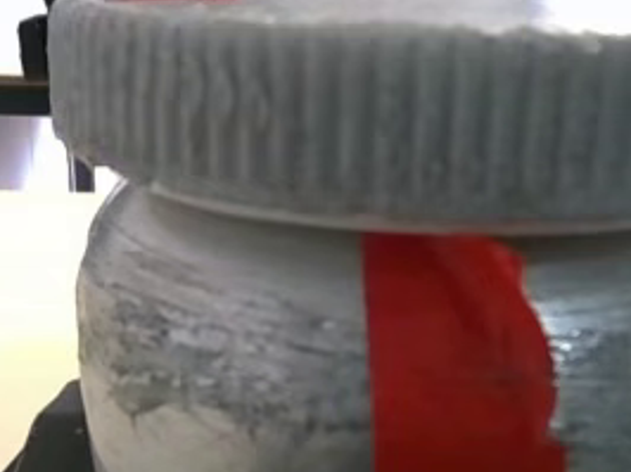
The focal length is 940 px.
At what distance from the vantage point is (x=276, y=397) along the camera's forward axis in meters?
0.055

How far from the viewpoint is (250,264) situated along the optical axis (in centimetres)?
5.7

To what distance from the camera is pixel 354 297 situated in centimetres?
5.6

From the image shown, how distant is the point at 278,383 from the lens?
0.055 meters

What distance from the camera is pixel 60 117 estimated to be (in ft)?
0.210

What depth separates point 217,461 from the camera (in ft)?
0.183

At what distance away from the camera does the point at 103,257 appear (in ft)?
0.204

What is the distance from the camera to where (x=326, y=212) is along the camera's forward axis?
5.5cm

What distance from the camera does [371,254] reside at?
5.6 cm
